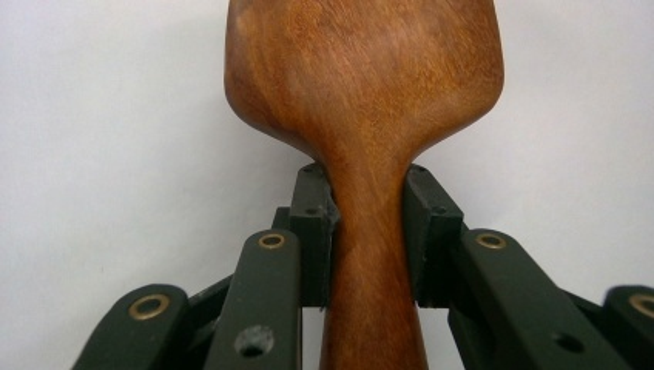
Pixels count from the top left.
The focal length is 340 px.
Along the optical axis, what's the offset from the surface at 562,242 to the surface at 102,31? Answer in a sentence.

With the surface at 562,242 set to zero depth, the surface at 102,31 sits at 7.0 centimeters.

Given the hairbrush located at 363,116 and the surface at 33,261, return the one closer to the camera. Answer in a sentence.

In the comparison between the hairbrush located at 363,116 and the surface at 33,261, the closer to the camera is the hairbrush located at 363,116.

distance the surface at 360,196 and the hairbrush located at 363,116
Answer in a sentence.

The distance of the surface at 360,196 from the hairbrush located at 363,116 is about 2.1 centimeters.

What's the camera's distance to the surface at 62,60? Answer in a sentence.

The distance between the lens and the surface at 62,60 is 20.3 centimeters.

